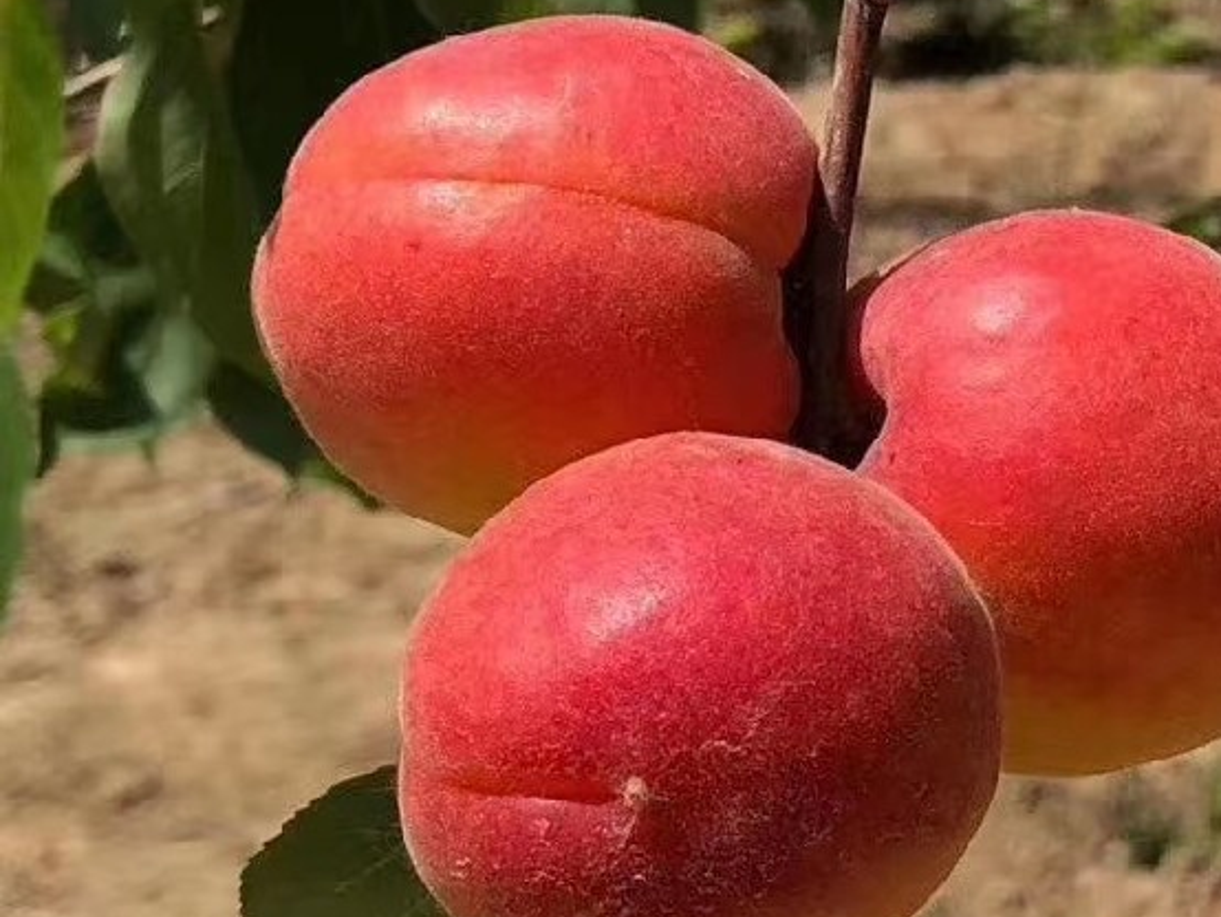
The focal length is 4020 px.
Guess how far the cluster of apricot at (759, 578) is from the lens. Answer in a sentence.
By my estimate, the cluster of apricot at (759, 578) is 33.4 cm from the camera.

